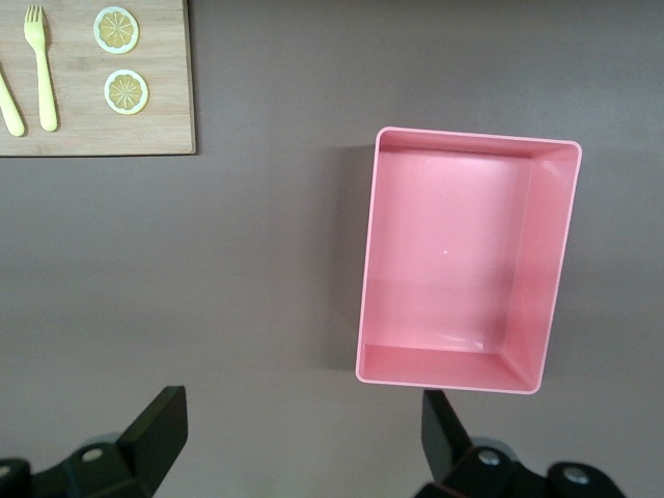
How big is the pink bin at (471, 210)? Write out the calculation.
Physical span ≈ 32.7 cm
Edges: (457, 387), (479, 134)
Span in the image = √((479 − 457)² + (387 − 134)²) = 254 px
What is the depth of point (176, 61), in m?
0.54
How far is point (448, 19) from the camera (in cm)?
53.8
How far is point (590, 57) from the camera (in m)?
0.54
